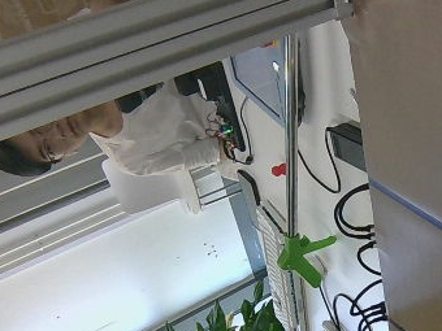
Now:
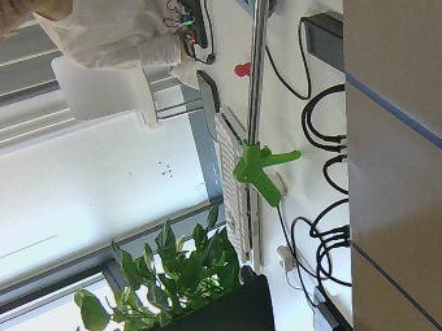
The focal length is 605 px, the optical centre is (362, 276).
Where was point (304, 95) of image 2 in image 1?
[335, 189]
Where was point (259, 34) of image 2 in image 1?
[291, 142]
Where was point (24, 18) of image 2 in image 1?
[82, 139]
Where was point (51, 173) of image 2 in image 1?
[106, 264]
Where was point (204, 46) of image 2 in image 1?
[243, 149]
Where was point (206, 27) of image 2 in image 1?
[243, 135]
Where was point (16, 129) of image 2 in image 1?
[73, 227]
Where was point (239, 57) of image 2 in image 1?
[275, 159]
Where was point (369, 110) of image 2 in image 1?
[392, 208]
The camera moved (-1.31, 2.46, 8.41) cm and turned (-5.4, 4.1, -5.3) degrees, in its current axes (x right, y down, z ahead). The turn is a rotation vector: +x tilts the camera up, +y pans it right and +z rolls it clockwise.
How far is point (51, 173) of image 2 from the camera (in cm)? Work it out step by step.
Same point in image 1: (106, 264)
Lens distortion: small
Without the rotation = (106, 264) rotated by (5.4, -4.1, 5.3) degrees = (56, 179)
Parallax in y = 179 - 173 = 6 px, too small to triangulate
Depth: about 339.5 cm
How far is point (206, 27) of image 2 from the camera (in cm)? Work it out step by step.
Same point in image 1: (243, 135)
Lens distortion: small
Without the rotation = (243, 135) rotated by (5.4, -4.1, 5.3) degrees = (210, 57)
Parallax in y = 57 - 27 = 30 px
Pixels from centre = 57 - 276 = -219 px
Depth = (focal length * move down - pixels from centre * move ahead) / parallax = (605 * 2.46 - (-219) * 8.41) / 30 = (1488.3 - (-1841.79)) / 30 = 3330.09 / 30 = 111.0 cm
